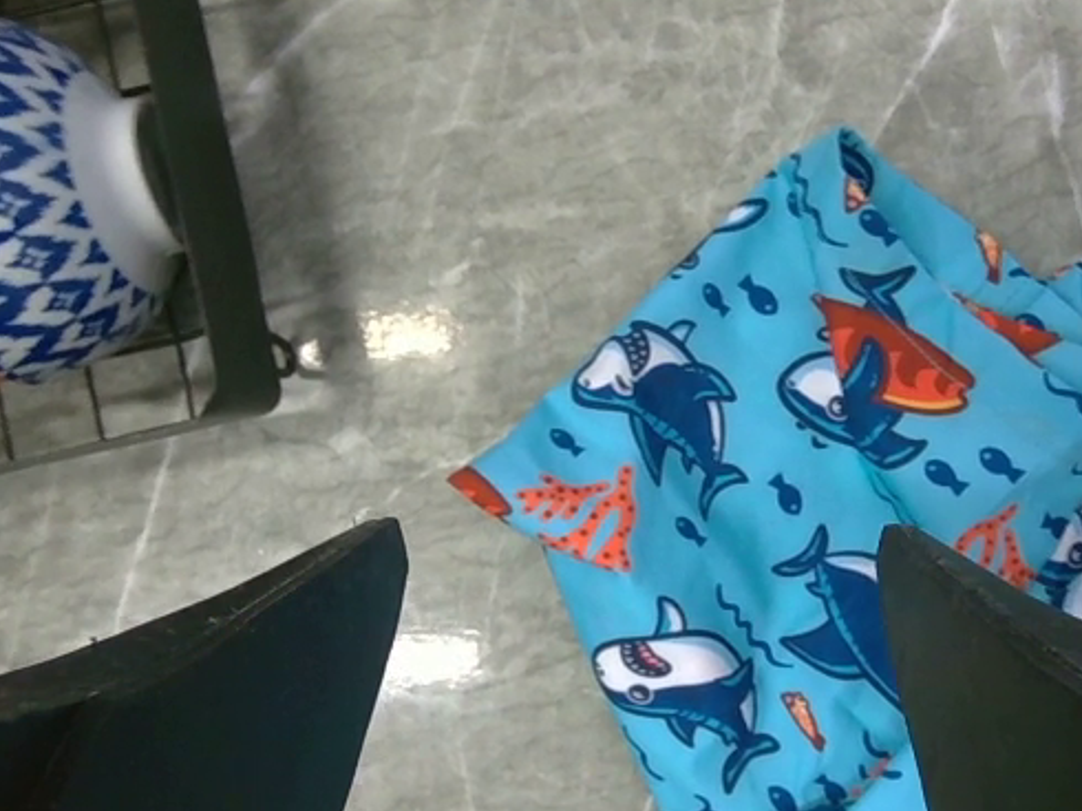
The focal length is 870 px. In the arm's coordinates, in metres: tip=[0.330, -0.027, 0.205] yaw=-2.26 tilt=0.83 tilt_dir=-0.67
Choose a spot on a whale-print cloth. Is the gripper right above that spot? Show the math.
Whale-print cloth: at (849, 367)
Spot straight below the gripper: (667, 466)
Offset right in the image ≈ 0.064 m
Offset up in the image ≈ 0.035 m
Image right, in the arm's axes = (cos(yaw), sin(yaw)) = (cos(-2.26), sin(-2.26)) = (-0.636, -0.772)
Image up, in the arm's axes = (-sin(yaw), cos(yaw)) = (0.772, -0.636)
Move = offset right × image right + offset up × image up = 0.064 × (-0.636, -0.772) + 0.035 × (0.772, -0.636) = (-0.014, -0.072) m
Goal = tip + move = (0.330, -0.027) + (-0.014, -0.072) = (0.316, -0.099) m
Length of the move = √((-0.014)² + (-0.072)²) = 0.073 m
Lined up (within 0.02 m)? 0.073 ≥ 0.02, so no
